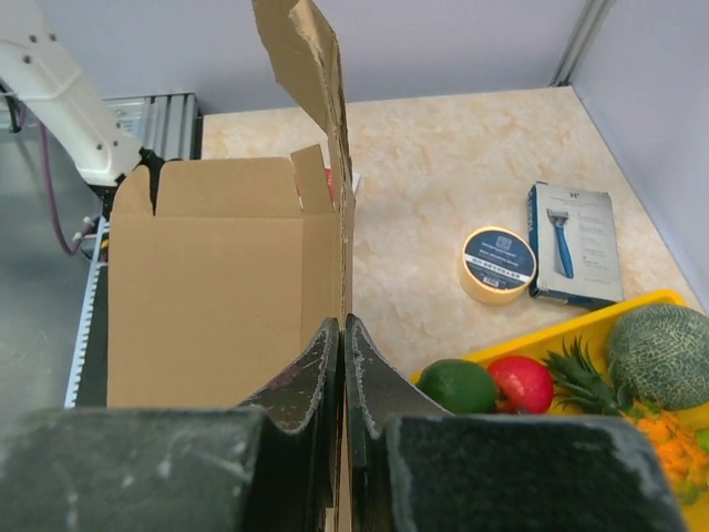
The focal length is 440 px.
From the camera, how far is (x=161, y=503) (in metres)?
0.029

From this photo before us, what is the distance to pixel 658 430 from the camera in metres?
0.424

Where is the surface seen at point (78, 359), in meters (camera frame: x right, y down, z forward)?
(-0.351, 0.114, 0.545)

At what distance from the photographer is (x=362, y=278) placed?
617mm

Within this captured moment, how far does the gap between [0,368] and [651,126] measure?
98.9 centimetres

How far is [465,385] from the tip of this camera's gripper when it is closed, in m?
0.323

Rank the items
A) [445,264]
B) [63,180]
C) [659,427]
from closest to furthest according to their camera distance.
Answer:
[659,427], [445,264], [63,180]

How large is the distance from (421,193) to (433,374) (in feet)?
1.118

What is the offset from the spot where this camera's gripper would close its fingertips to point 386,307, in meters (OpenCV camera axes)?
(0.047, 0.032, 0.447)

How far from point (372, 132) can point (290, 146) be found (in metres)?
0.147

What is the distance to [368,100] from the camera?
871 mm

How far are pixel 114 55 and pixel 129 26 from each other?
65 mm

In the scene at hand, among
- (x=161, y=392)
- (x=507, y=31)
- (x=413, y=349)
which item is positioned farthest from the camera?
(x=507, y=31)

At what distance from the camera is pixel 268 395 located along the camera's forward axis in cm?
8.4

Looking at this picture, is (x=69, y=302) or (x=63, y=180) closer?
(x=69, y=302)

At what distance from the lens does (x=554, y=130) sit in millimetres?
777

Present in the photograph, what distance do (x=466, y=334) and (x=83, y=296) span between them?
1.728 feet

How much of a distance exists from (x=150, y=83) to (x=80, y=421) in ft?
2.922

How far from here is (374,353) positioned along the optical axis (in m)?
0.111

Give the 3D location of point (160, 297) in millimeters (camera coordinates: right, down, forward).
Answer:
(-177, 26, 395)

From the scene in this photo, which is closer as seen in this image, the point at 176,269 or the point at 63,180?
the point at 176,269

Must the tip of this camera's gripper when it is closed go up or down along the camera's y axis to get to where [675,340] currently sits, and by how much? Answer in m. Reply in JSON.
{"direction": "down", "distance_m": 0.055}

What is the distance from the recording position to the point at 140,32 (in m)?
0.696

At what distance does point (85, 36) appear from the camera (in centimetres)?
68.9

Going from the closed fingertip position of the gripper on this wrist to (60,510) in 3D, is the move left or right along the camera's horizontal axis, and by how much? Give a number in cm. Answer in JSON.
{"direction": "left", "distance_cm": 1.6}

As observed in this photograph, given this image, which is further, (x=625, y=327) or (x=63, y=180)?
(x=63, y=180)

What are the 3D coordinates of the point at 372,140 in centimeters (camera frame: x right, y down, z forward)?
(3.2, -22.5, 75.6)
